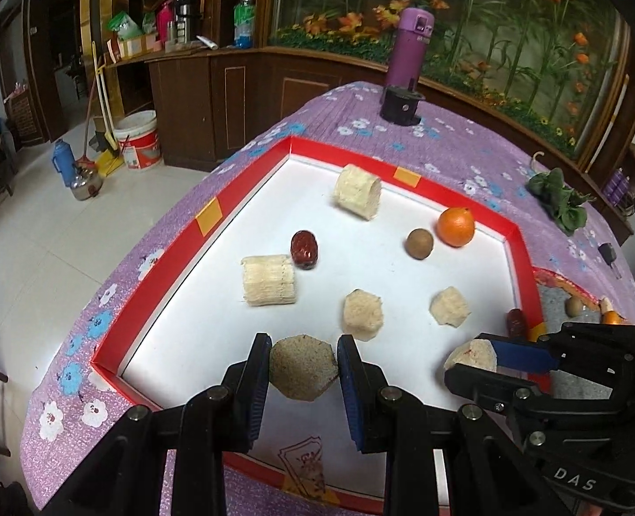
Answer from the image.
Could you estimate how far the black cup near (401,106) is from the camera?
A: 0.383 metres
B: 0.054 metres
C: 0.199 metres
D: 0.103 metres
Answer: A
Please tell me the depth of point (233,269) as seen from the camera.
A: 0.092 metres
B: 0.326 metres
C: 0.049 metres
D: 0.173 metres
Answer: D
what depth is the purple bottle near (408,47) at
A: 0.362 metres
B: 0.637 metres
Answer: A
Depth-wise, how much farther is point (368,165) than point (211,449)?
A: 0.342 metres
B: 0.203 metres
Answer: B
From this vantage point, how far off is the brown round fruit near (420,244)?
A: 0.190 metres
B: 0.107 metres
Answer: A
